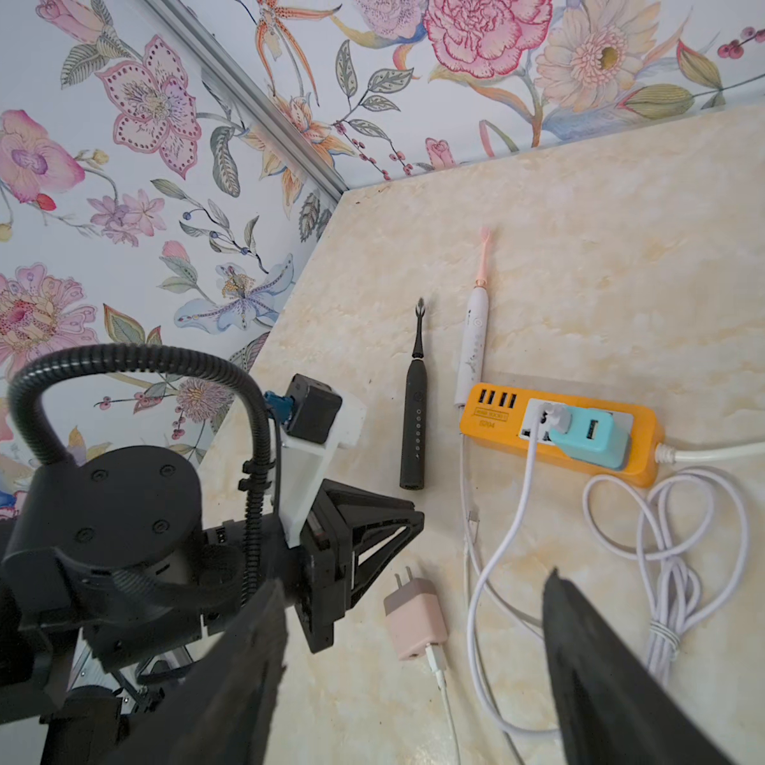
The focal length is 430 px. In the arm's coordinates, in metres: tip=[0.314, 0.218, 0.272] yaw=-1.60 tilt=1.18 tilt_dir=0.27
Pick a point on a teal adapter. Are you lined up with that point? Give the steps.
Teal adapter: pixel (593, 442)
Going straight down, the gripper lands at: (655, 668)
Gap right in the picture ≈ 0.010 m, ignoring height (the point only appears left of the landing spot because of the viewpoint)
Gap up in the picture ≈ 0.110 m
Picture right, in the arm's axes = (cos(yaw), sin(yaw)) = (cos(-1.60), sin(-1.60)) = (-0.029, -1.000)
Picture up, in the arm's axes = (-sin(yaw), cos(yaw)) = (1.000, -0.029)
Move = gap right × picture right + gap up × picture up = 0.010 × (-0.029, -1.000) + 0.110 × (1.000, -0.029) = (0.110, -0.013) m
New position = tip + move = (0.314, 0.218) + (0.110, -0.013) = (0.424, 0.205) m
Distance to move = √(0.110² + (-0.013)²) = 0.111 m
Lined up (within 0.02 m)? 0.111 ≥ 0.02, so no
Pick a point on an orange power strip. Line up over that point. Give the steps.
Orange power strip: pixel (496, 421)
Going straight down, the gripper lands at: (655, 668)
Gap right in the picture ≈ -0.073 m
Gap up in the picture ≈ 0.169 m
Picture right, in the arm's axes = (cos(yaw), sin(yaw)) = (cos(-1.60), sin(-1.60)) = (-0.029, -1.000)
Picture up, in the arm's axes = (-sin(yaw), cos(yaw)) = (1.000, -0.029)
Move = gap right × picture right + gap up × picture up = -0.073 × (-0.029, -1.000) + 0.169 × (1.000, -0.029) = (0.171, 0.068) m
New position = tip + move = (0.314, 0.218) + (0.171, 0.068) = (0.485, 0.286) m
Distance to move = √(0.171² + 0.068²) = 0.184 m
Lined up to begin with (within 0.02 m)? 0.184 ≥ 0.02, so no
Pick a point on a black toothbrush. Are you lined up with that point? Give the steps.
Black toothbrush: pixel (415, 378)
Going straight down, the gripper lands at: (655, 668)
Gap right in the picture ≈ -0.164 m
Gap up in the picture ≈ 0.248 m
Picture right, in the arm's axes = (cos(yaw), sin(yaw)) = (cos(-1.60), sin(-1.60)) = (-0.029, -1.000)
Picture up, in the arm's axes = (-sin(yaw), cos(yaw)) = (1.000, -0.029)
Move = gap right × picture right + gap up × picture up = -0.164 × (-0.029, -1.000) + 0.248 × (1.000, -0.029) = (0.253, 0.157) m
New position = tip + move = (0.314, 0.218) + (0.253, 0.157) = (0.567, 0.375) m
Distance to move = √(0.253² + 0.157²) = 0.298 m
Lined up (within 0.02 m)? 0.298 ≥ 0.02, so no
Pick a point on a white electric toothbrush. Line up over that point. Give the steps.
White electric toothbrush: pixel (479, 301)
Going straight down, the gripper lands at: (655, 668)
Gap right in the picture ≈ -0.080 m
Gap up in the picture ≈ 0.310 m
Picture right, in the arm's axes = (cos(yaw), sin(yaw)) = (cos(-1.60), sin(-1.60)) = (-0.029, -1.000)
Picture up, in the arm's axes = (-sin(yaw), cos(yaw)) = (1.000, -0.029)
Move = gap right × picture right + gap up × picture up = -0.080 × (-0.029, -1.000) + 0.310 × (1.000, -0.029) = (0.312, 0.071) m
New position = tip + move = (0.314, 0.218) + (0.312, 0.071) = (0.626, 0.289) m
Distance to move = √(0.312² + 0.071²) = 0.320 m
Lined up to begin with (within 0.02 m)? 0.320 ≥ 0.02, so no
